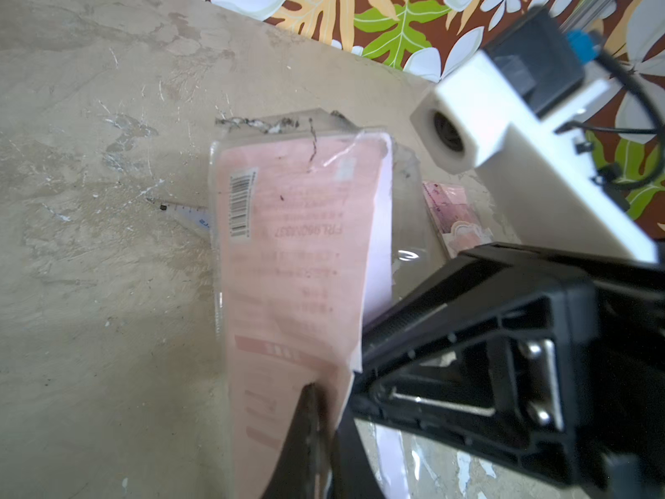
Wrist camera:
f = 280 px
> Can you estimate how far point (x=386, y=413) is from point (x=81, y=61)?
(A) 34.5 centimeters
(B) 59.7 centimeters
(A) 34.5 centimeters
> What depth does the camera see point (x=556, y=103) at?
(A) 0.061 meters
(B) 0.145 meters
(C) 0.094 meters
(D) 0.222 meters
(C) 0.094 meters
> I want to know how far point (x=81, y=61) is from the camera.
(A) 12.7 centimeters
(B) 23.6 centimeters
(B) 23.6 centimeters
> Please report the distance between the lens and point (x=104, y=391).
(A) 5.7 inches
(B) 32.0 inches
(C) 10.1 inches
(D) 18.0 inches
(A) 5.7 inches
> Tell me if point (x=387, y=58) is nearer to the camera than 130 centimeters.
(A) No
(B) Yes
(B) Yes
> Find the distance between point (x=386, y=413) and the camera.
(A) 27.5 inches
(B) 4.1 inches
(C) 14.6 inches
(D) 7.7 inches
(B) 4.1 inches
